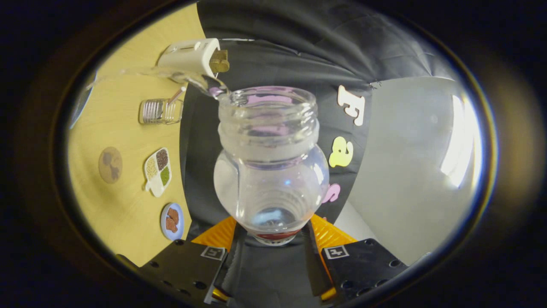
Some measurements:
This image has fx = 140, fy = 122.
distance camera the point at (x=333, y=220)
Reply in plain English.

The point at (x=333, y=220) sits about 109.9 cm away.

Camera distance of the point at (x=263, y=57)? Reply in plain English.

Somewhere near 66.4 cm.

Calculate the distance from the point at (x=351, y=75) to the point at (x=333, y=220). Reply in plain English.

My estimate is 147.6 cm.

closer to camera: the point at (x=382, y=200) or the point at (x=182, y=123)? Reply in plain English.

Going with the point at (x=182, y=123).

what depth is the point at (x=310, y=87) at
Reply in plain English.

79.3 cm from the camera.

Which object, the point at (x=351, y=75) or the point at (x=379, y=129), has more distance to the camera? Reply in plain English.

It would be the point at (x=379, y=129).

